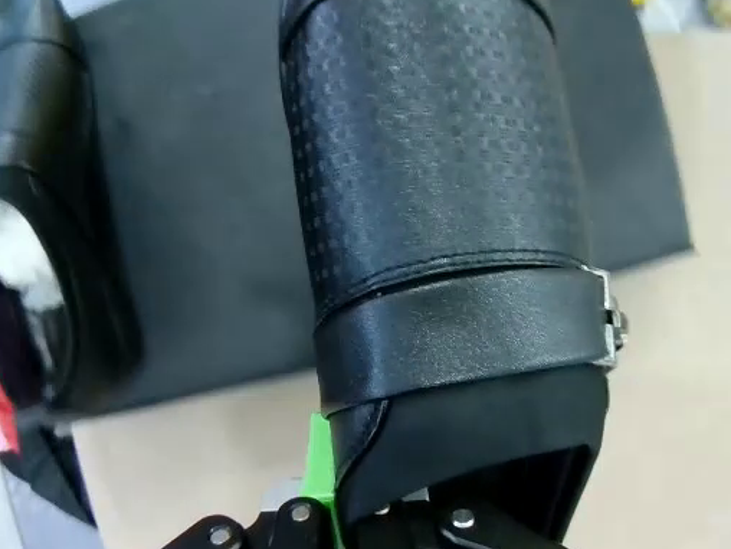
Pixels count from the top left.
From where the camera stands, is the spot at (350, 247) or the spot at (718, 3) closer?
The spot at (350, 247).
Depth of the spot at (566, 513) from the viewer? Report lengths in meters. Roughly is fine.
Close to 0.11 metres.
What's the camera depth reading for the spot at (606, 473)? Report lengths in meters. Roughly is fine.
About 0.36 metres.
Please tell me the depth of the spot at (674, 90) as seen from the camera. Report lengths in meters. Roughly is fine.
About 0.40 metres.
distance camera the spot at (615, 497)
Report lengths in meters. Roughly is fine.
The camera is 0.35 metres from the spot at (615, 497).
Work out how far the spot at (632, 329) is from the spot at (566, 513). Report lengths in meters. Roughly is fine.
Looks like 0.31 metres.
